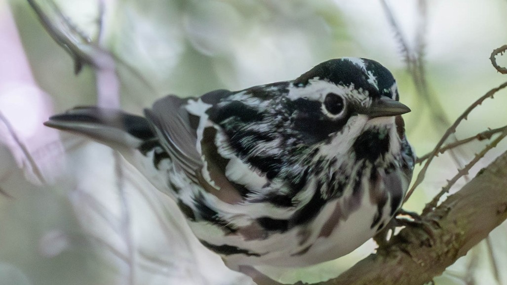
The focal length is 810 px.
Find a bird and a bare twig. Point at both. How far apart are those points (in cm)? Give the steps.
Bird: pixel (273, 161), depth ≈ 23.2 cm
Bare twig: pixel (498, 140), depth ≈ 22.4 cm
Gap in the image plane ≈ 6.3 cm
Depth gap = 23.2 - 22.4 = 0.8 cm
Total distance = sqrt(gap in the image plane^2 + depth gap^2) = sqrt(6.3^2 + 0.8^2) = 6.4 cm
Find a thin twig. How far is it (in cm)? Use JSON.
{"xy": [460, 119], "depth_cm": 22.2}
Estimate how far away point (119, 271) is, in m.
0.220
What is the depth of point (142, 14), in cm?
22.1
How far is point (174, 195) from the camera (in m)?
0.247
